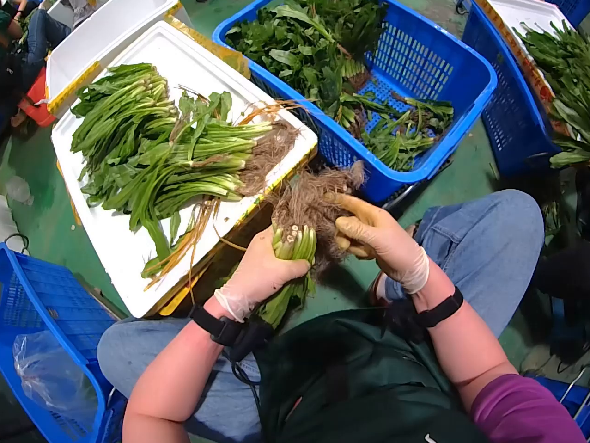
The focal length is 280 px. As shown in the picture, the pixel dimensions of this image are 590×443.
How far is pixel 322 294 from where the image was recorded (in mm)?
750

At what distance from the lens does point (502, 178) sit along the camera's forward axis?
75.1 cm

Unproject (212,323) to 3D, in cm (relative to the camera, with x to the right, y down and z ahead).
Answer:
(-9.8, 12.4, 31.6)

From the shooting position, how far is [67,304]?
55.7cm

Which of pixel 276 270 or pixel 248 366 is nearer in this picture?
pixel 276 270

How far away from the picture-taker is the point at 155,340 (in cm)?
37.4

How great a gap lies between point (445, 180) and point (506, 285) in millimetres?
506

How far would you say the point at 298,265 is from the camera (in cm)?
35.4

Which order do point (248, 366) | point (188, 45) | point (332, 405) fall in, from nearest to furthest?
1. point (332, 405)
2. point (248, 366)
3. point (188, 45)

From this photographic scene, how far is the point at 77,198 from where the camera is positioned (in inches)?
19.23

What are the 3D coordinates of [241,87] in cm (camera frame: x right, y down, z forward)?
(-10.2, -25.3, 48.9)

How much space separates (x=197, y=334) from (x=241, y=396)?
0.513 feet

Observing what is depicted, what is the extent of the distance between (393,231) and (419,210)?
47.9 cm

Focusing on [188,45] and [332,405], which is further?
[188,45]

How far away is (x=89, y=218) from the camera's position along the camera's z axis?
18.98 inches

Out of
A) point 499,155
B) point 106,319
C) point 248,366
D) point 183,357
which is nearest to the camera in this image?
point 183,357

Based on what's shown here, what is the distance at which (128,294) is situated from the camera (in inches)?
17.24

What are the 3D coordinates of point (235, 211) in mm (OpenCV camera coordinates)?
(-95, -15, 446)

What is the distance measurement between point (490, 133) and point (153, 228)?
1011mm

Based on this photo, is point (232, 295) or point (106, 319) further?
point (106, 319)

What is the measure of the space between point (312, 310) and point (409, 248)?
472mm

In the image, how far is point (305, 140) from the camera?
452 millimetres

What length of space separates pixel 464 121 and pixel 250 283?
1.621 ft
